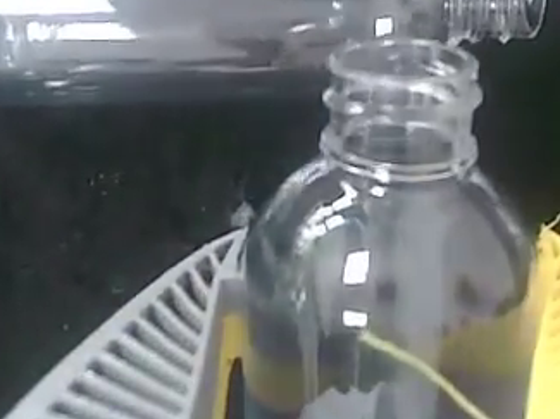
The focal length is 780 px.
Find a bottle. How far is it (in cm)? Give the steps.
Location: (390, 242)
Edges: (248, 305), (519, 305)
Apparent span = 519 - 248 = 271 px
Physical span: about 3.8 cm
Distance from the camera = focal length * physical span / apparent span = 780 * 3.8 / 271 = 10.9 cm
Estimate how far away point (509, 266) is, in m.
0.111
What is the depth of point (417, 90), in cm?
10.5
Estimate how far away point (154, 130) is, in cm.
17.1
